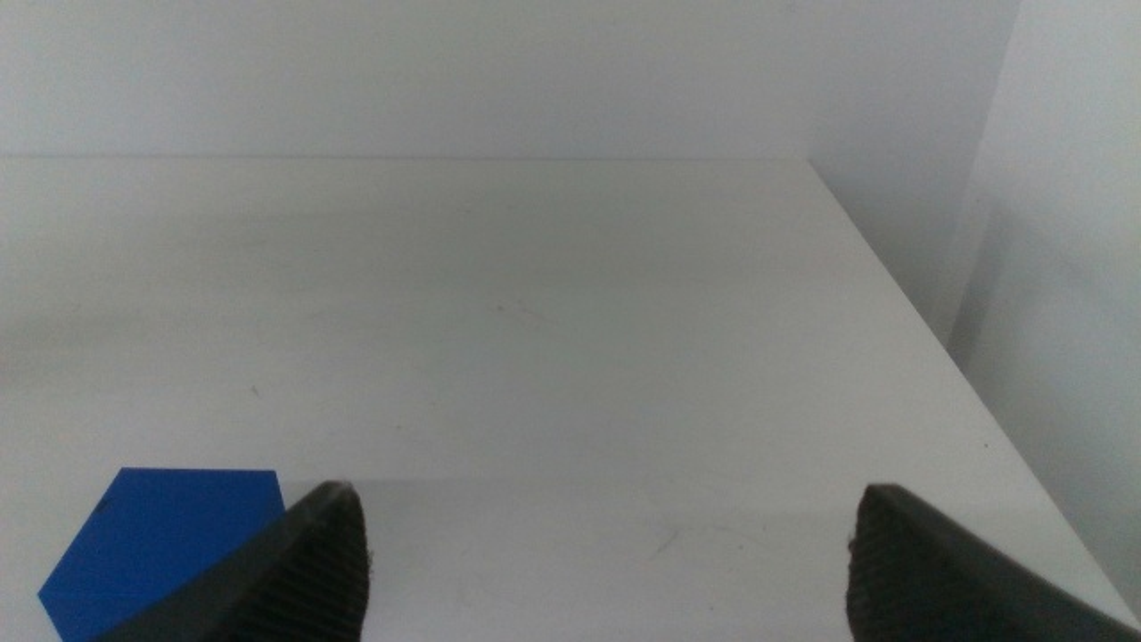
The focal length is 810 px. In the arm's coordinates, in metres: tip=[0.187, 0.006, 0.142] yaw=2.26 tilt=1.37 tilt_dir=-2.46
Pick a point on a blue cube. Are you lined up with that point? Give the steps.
Blue cube: pixel (157, 546)
Spot straight below the gripper: below the picture
Error right in the picture ≈ -0.125 m
Error up in the picture ≈ 0.082 m
Picture right, in the arm's axes = (cos(yaw), sin(yaw)) = (cos(2.26), sin(2.26)) = (-0.636, 0.772)
Picture up, in the arm's axes = (-sin(yaw), cos(yaw)) = (-0.772, -0.636)
Move = error right × picture right + error up × picture up = -0.125 × (-0.636, 0.772) + 0.082 × (-0.772, -0.636) = (0.016, -0.149) m
New position = tip + move = (0.187, 0.006) + (0.016, -0.149) = (0.203, -0.143) m
Length of the move = √(0.016² + (-0.149)²) = 0.150 m
Lined up (within 0.02 m)? 0.150 ≥ 0.02, so no
